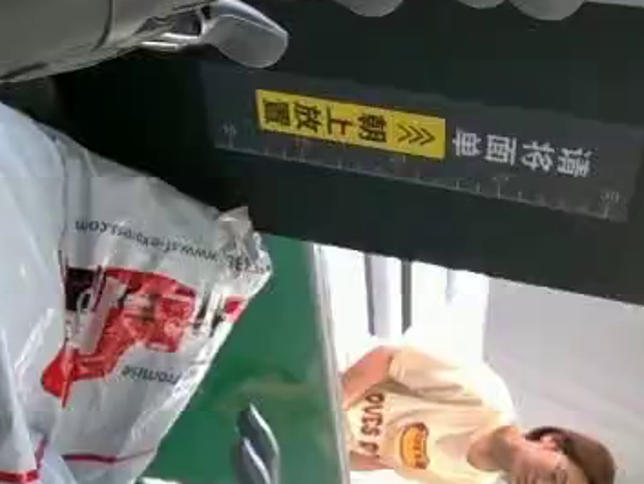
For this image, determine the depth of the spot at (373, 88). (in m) Depth: 0.335 metres.
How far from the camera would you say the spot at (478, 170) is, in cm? 33.9 centimetres or so.
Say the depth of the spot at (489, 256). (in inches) 14.3 inches.
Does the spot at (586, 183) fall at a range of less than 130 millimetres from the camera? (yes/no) no
